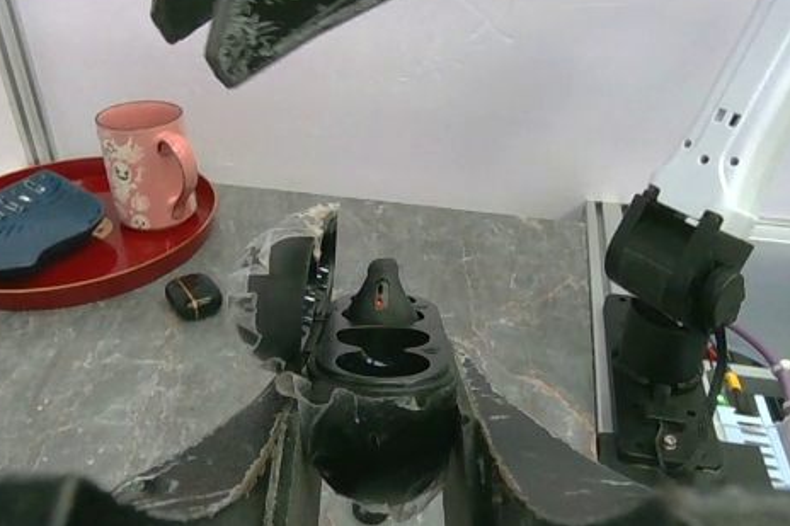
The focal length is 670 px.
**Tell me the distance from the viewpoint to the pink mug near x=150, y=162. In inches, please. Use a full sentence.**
In this image, the depth of the pink mug near x=150, y=162 is roughly 26.3 inches.

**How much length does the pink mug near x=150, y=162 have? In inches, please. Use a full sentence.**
The estimated length of the pink mug near x=150, y=162 is 5.5 inches.

